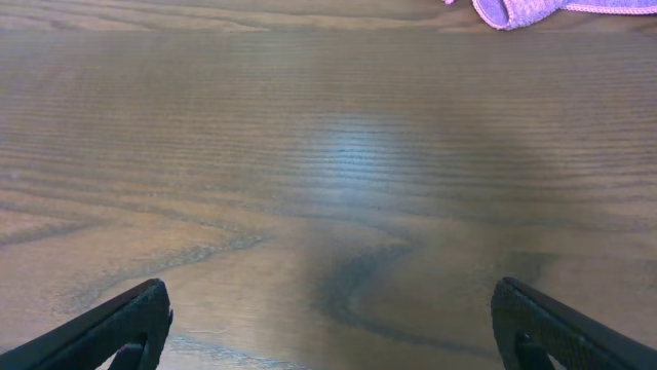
Query: Estimate how much forward motion is left before the fingertips draw level with the cloth located at 507,14.
a: 211 mm
b: 76 mm
c: 46 mm
d: 127 mm
Result: a
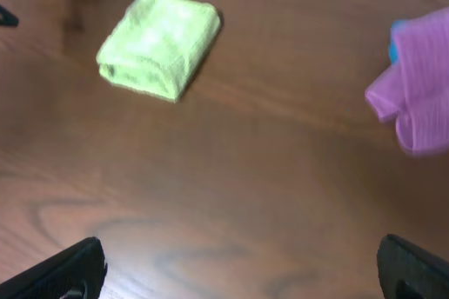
Query: Estimate how much forward motion is left before the fingertips draw level with the green cloth located at 152,51.
a: 225 mm
b: 360 mm
Result: b
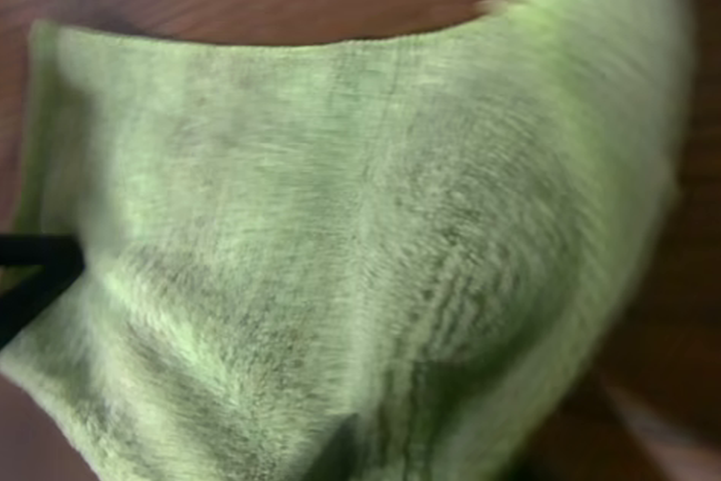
Query: Estimate how much forward motion is left before the fingertips draw level with the green cloth located at 361,210.
a: 64 mm
b: 123 mm
c: 33 mm
Result: a
